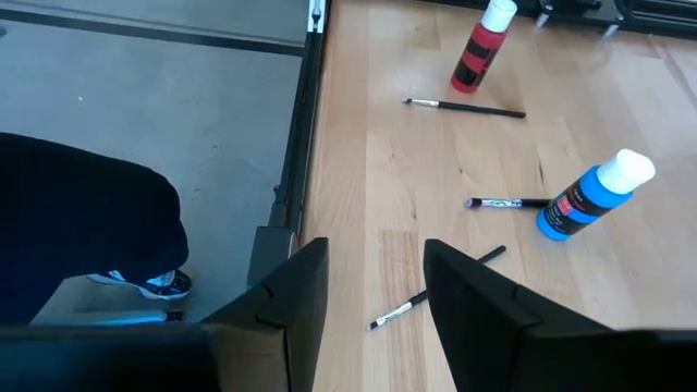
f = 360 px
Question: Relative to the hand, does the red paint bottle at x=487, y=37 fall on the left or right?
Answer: right

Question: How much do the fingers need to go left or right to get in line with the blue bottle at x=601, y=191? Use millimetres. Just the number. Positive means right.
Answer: 181

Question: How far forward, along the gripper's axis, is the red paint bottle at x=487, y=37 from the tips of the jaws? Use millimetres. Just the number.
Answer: 290

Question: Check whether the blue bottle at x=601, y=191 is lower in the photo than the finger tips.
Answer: no

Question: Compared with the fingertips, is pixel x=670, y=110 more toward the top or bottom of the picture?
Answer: top

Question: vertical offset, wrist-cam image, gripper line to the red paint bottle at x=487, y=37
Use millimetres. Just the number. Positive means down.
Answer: -78

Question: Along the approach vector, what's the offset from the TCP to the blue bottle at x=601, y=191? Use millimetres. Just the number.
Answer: 153

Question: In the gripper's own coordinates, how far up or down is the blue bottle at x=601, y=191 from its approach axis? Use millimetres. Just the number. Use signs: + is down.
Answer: 35

